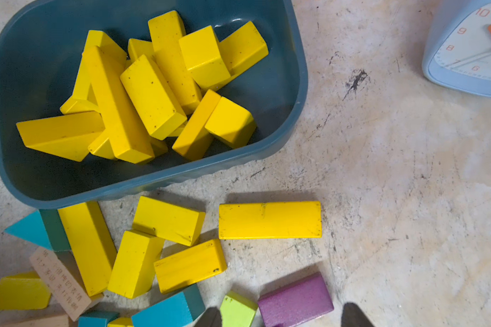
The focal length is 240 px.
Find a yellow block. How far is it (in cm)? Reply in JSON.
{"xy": [285, 219], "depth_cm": 20.5}
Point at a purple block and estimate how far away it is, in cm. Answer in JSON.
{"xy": [296, 303], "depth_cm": 19.7}
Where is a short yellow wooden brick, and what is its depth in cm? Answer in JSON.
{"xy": [139, 252], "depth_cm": 20.5}
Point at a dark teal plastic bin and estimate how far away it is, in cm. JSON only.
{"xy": [41, 42], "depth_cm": 21.0}
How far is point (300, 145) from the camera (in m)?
0.227
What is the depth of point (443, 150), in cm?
21.4
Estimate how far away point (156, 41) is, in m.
0.218
